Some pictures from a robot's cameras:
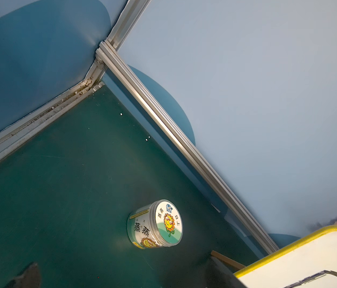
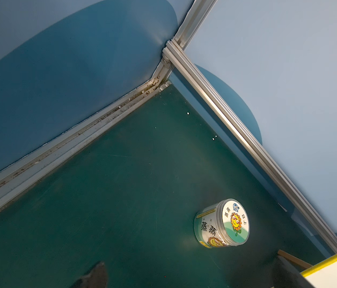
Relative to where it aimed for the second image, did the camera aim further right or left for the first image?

Right

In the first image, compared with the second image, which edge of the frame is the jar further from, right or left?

Right

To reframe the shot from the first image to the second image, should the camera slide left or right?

Left

